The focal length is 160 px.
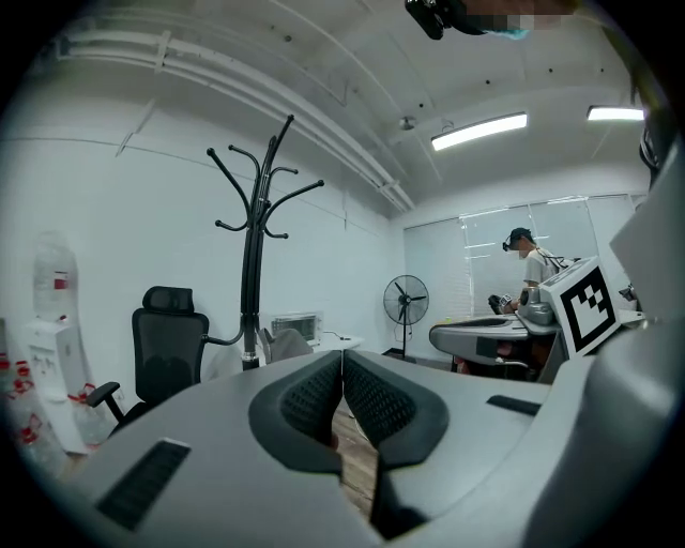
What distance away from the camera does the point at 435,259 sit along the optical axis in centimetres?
254.3

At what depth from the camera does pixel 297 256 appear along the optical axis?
1653 mm

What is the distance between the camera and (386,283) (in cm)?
286.4

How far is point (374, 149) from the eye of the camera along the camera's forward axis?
2.466m

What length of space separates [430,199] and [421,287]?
1.667 meters

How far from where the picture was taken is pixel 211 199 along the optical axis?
42.50 inches

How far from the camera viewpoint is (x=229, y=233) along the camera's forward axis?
3.931 ft

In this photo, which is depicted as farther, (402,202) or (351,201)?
(402,202)

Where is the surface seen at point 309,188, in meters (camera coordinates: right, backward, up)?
(-0.102, -0.491, 0.268)

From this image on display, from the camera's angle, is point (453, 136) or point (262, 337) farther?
point (453, 136)

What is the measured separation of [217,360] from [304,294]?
1.010 m

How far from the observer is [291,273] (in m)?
1.594

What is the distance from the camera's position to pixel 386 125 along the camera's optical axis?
208.9cm

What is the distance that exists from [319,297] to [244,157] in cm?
167.8

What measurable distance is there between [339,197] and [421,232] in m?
1.616

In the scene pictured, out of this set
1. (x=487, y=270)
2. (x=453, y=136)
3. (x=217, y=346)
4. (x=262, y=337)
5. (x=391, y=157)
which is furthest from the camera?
(x=391, y=157)

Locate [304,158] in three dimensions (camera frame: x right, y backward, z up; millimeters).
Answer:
(-472, -1828, 1452)

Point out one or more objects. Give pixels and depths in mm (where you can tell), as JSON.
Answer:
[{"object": "stand", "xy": [254, 268], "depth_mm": 441}, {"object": "person", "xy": [530, 268]}]
